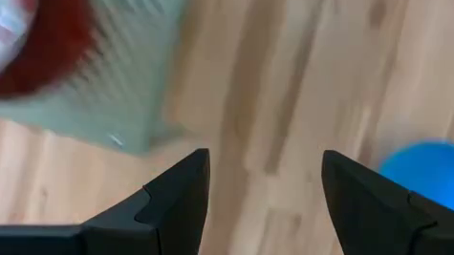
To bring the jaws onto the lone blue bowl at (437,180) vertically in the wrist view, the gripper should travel 14.0 centimetres down.
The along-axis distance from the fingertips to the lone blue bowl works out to 21.2 centimetres.
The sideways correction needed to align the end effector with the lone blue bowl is 21.4 centimetres to the right.
